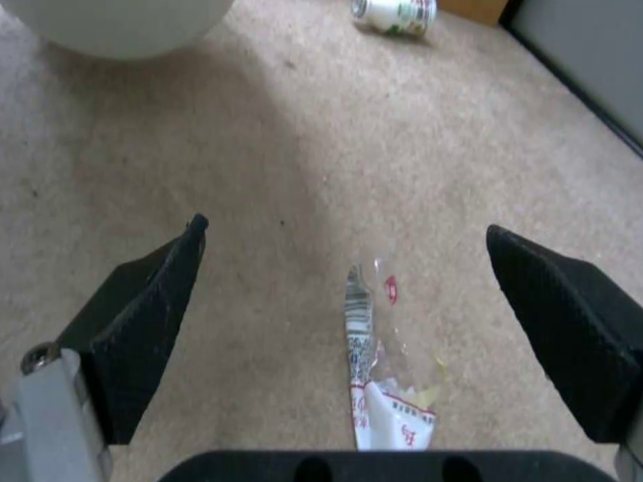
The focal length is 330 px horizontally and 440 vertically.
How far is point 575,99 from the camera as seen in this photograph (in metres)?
0.630

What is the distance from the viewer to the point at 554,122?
0.534m

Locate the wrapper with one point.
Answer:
[387, 377]

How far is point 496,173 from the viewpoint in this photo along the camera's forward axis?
386 millimetres

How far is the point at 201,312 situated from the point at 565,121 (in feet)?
2.065

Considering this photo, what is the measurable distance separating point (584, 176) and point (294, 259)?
0.457 metres

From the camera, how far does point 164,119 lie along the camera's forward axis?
268 millimetres

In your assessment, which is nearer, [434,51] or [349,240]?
[349,240]

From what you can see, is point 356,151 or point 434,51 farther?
point 434,51

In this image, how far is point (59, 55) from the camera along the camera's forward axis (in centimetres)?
27.0

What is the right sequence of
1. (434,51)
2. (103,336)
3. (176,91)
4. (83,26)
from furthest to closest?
1. (434,51)
2. (176,91)
3. (83,26)
4. (103,336)

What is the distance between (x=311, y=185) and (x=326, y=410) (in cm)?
14.0

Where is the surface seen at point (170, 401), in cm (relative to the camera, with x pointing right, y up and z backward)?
(-7.7, -6.1, -16.7)

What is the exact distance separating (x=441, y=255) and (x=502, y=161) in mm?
192

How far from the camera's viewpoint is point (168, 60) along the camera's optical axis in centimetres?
30.9

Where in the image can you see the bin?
(120, 21)

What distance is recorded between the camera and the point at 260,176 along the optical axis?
26.7cm

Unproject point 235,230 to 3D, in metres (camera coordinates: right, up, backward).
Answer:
(-0.060, 0.005, -0.233)

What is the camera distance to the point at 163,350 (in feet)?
0.303
